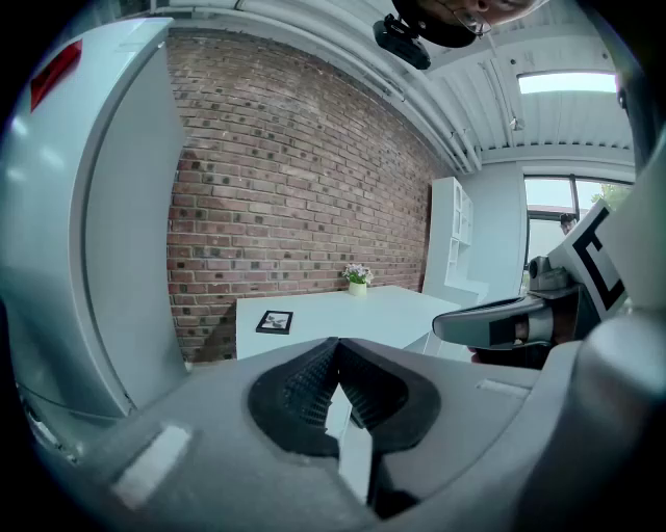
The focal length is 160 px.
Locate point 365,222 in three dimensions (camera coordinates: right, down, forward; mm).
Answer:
(227, -274, 1093)

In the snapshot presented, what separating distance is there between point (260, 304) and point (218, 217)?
1.495 ft

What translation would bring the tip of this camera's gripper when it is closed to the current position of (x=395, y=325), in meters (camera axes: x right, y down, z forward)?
(0.247, 0.215, 0.486)

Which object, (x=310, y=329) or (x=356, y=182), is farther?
(x=356, y=182)

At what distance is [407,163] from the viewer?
1279mm

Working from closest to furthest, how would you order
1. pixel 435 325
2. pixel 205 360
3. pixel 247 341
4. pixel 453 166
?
1. pixel 435 325
2. pixel 247 341
3. pixel 205 360
4. pixel 453 166

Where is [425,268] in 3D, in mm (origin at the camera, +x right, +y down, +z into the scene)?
(1049, 88, 1660)

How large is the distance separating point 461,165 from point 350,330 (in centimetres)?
280.5

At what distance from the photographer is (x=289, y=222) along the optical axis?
2.665 feet

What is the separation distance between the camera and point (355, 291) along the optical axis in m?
0.95

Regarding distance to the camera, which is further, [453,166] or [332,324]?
[453,166]

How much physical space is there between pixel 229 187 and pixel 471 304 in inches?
76.87

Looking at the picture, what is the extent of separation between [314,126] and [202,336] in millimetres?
1349

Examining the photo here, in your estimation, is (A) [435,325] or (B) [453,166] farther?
(B) [453,166]

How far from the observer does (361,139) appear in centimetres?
97.1

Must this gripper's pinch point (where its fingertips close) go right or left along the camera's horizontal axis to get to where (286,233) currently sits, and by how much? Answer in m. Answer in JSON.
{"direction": "left", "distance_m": 0.261}

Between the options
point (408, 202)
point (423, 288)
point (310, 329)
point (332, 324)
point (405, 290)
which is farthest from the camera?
point (423, 288)

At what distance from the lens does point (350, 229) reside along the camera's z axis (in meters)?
1.03

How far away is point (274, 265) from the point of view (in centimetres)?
79.9

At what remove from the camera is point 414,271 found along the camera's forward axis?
1.54 metres

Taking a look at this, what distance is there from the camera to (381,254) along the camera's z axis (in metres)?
1.22

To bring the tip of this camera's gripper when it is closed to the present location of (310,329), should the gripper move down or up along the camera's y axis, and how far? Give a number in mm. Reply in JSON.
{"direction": "down", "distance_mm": 191}

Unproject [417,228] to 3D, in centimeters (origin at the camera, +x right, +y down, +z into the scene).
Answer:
(85.8, -33.9, 148.0)

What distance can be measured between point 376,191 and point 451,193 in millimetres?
895

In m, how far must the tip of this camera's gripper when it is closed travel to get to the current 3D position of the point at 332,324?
0.50

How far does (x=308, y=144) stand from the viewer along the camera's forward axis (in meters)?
0.79

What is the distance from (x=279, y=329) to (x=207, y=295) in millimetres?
464
